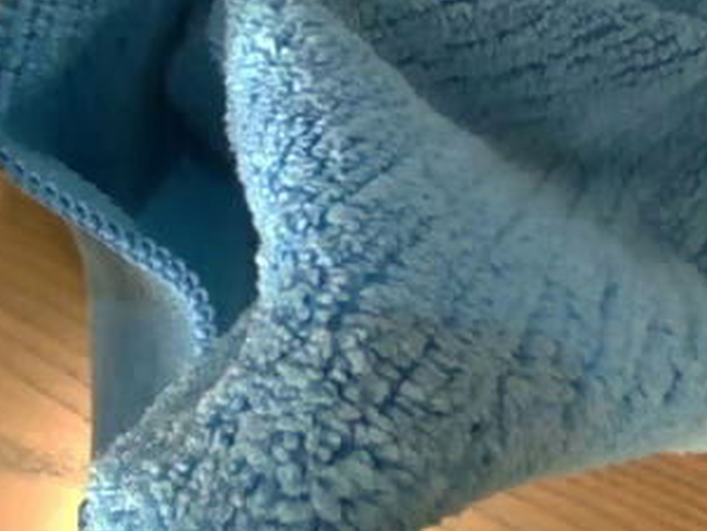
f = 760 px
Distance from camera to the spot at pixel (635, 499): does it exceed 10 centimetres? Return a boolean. true
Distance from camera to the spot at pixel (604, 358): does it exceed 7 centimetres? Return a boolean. true
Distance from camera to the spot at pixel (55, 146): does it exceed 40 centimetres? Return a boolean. false
